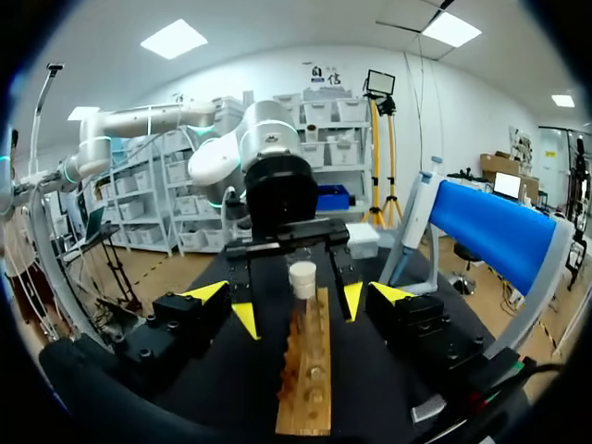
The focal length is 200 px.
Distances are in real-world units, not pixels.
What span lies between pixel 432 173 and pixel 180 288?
2.095 meters

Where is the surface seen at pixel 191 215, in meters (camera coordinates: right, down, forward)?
(-1.298, -0.010, 2.096)

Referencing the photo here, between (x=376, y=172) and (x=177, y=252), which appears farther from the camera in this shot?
(x=177, y=252)

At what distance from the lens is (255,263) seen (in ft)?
1.919

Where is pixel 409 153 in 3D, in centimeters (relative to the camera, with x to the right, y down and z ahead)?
(139.7, -80.2, 212.4)

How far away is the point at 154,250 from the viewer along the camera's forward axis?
2408 mm

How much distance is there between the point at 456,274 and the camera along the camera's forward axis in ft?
4.509

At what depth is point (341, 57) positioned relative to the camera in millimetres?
1841

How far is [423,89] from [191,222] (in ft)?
12.239

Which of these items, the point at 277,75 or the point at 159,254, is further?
the point at 159,254

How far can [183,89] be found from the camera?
206.8 cm

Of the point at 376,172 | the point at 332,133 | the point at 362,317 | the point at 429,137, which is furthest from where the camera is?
the point at 429,137

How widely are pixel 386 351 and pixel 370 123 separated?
1820 mm

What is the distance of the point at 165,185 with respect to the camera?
195.1cm

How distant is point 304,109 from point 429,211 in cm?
176.3

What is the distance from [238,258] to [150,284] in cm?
223.2

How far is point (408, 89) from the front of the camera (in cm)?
187.2

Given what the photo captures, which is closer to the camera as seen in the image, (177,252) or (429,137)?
(429,137)

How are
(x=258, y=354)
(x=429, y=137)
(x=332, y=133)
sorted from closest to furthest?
1. (x=258, y=354)
2. (x=332, y=133)
3. (x=429, y=137)

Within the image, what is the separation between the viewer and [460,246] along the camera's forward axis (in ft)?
3.811

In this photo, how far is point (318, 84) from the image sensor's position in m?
1.987

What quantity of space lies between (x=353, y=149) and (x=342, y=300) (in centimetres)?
173.7

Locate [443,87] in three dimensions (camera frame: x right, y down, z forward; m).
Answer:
(2.075, -1.856, 1.768)
